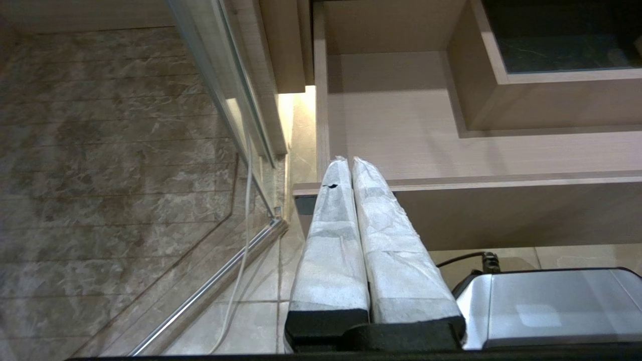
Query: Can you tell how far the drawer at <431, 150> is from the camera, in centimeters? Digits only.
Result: 54.1
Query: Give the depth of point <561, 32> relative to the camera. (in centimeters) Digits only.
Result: 67.1
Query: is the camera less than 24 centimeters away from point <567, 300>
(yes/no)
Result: no
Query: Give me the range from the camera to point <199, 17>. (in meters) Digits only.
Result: 0.311
